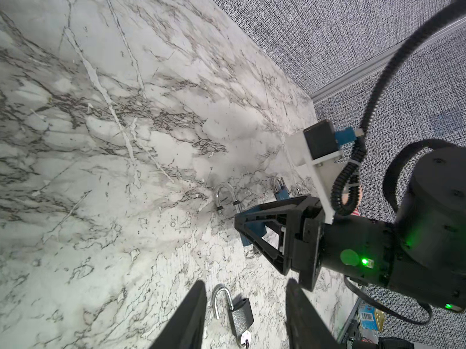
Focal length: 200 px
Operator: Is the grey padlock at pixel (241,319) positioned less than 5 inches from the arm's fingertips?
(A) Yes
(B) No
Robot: B
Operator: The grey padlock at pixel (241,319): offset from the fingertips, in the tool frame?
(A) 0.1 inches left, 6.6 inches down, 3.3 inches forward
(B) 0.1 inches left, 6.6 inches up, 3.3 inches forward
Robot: A
